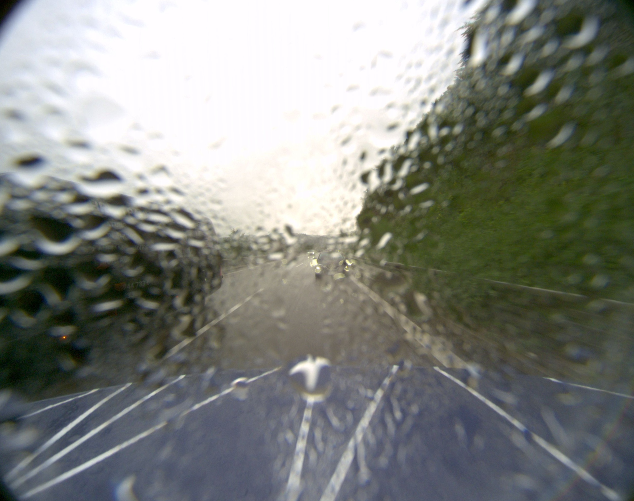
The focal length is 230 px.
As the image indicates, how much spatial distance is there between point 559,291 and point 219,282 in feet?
24.9

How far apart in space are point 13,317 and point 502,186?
14995 mm

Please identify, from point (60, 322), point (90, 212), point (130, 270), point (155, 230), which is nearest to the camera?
point (60, 322)

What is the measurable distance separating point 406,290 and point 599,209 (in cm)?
417

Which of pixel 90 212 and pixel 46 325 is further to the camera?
pixel 90 212

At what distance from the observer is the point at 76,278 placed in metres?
2.87

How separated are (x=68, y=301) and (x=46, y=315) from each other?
0.22 meters

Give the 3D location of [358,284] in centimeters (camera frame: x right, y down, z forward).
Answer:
(196, 159, 1062)

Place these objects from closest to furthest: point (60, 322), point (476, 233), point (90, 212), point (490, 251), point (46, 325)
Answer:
1. point (46, 325)
2. point (60, 322)
3. point (90, 212)
4. point (490, 251)
5. point (476, 233)

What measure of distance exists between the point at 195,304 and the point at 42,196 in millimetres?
3506

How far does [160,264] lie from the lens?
4.48 meters

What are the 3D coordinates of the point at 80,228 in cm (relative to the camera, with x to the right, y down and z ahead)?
(-316, -29, 309)

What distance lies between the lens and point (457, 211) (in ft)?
43.7

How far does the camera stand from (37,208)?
2699 mm

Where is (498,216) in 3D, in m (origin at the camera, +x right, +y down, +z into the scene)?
(6.63, -1.22, 8.22)

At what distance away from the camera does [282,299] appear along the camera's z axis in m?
7.83

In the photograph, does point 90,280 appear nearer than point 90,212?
Yes

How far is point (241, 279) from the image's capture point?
13307 millimetres

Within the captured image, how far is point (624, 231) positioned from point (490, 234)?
12.7 feet

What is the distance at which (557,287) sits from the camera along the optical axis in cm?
371

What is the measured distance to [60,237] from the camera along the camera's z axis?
2829mm

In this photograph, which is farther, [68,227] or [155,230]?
[155,230]

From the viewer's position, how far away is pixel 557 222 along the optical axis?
3.87m
